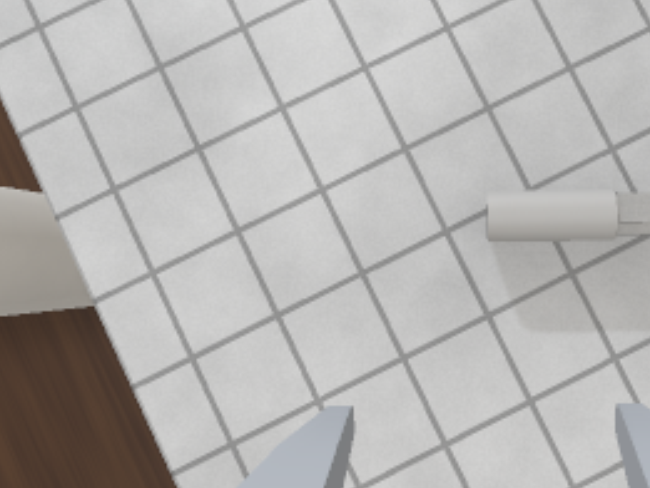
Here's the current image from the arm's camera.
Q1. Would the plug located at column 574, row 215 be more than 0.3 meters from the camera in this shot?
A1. no

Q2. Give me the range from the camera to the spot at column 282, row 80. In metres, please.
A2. 0.214 meters

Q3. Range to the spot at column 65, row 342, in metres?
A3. 0.646 meters

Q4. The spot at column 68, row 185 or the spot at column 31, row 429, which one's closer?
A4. the spot at column 68, row 185

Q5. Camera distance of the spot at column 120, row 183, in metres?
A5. 0.224 meters

